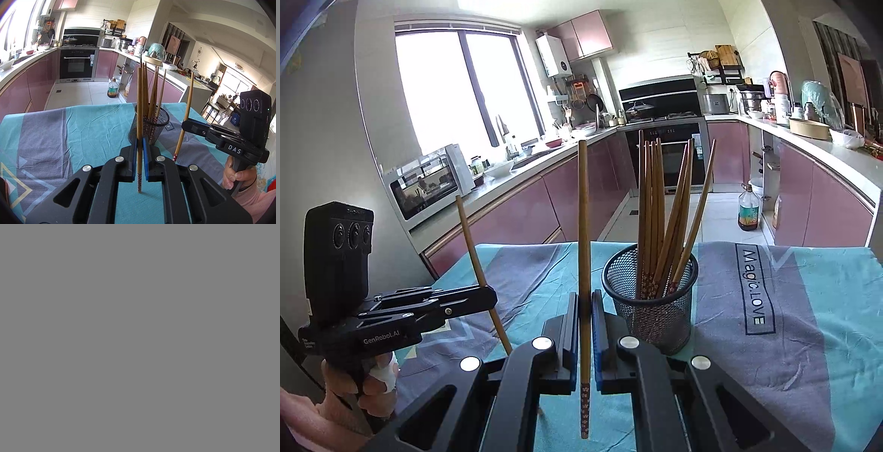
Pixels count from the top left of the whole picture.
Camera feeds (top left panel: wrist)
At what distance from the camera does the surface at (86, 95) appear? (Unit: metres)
1.644 m.
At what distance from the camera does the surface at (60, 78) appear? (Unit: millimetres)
1664 mm.
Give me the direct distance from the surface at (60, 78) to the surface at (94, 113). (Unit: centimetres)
211.9 cm.
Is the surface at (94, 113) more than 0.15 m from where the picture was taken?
Yes.
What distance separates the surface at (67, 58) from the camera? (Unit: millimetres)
1522 mm.
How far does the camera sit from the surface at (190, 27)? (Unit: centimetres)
233.2 cm.
